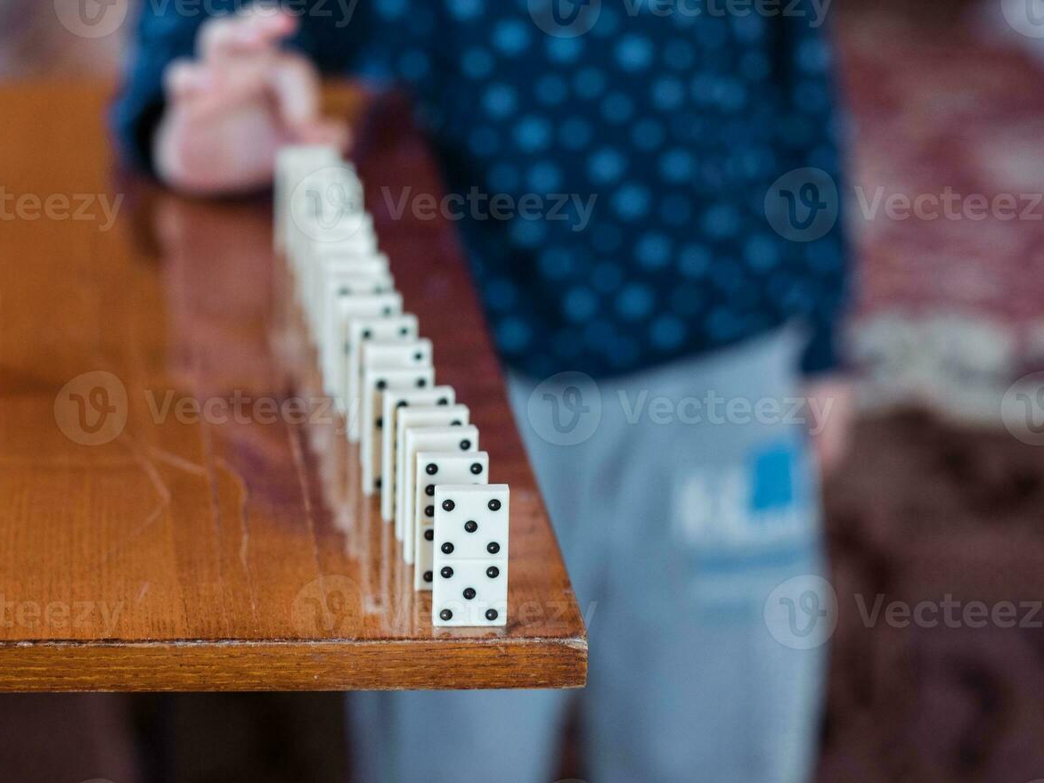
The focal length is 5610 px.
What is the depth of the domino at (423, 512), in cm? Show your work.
Edge pixels: (429, 451), (427, 590)
True size ≈ 4.6 cm
Size in the image = √((429 − 427)² + (590 − 451)²) = 139 px
Distance = focal length × true size / size in the image = 5610 × 4.6 / 139 = 185.7 cm
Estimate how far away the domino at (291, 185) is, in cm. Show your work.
Edge pixels: (336, 150), (275, 243)
True size ≈ 4.4 cm
Size in the image = √((336 − 275)² + (243 − 150)²) = 111 px
Distance = focal length × true size / size in the image = 5610 × 4.4 / 111 = 222.4 cm
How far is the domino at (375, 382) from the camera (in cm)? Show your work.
Edge pixels: (372, 342), (372, 493)
True size ≈ 5.3 cm
Size in the image = 493 − 342 = 151 px
Distance = focal length × true size / size in the image = 5610 × 5.3 / 151 = 196.9 cm
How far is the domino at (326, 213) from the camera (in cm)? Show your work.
Edge pixels: (330, 167), (330, 243)
True size ≈ 2.9 cm
Size in the image = 243 − 167 = 76 px
Distance = focal length × true size / size in the image = 5610 × 2.9 / 76 = 214.1 cm
